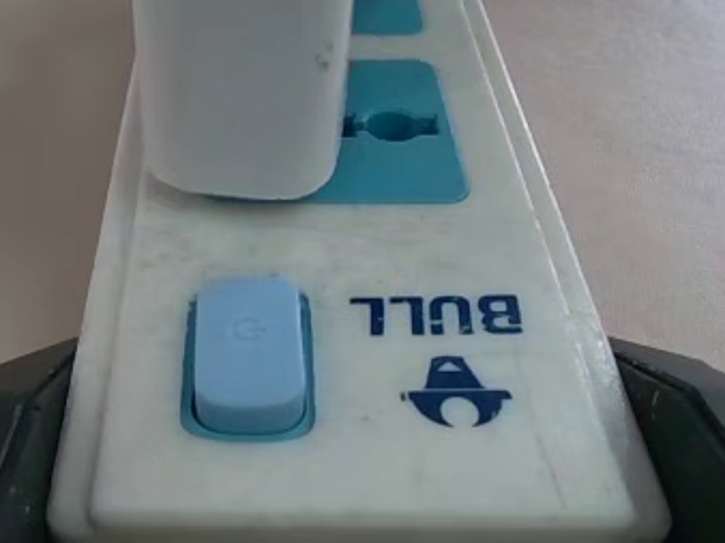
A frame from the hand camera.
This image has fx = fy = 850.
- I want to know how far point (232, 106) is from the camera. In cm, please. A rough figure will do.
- 9 centimetres.
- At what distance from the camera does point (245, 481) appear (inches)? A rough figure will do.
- 3 inches.
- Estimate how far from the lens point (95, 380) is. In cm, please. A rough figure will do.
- 8 centimetres.
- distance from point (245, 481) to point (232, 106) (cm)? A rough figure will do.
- 4 centimetres.
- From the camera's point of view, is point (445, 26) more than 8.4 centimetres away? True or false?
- True.
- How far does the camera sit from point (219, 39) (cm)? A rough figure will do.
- 9 centimetres.
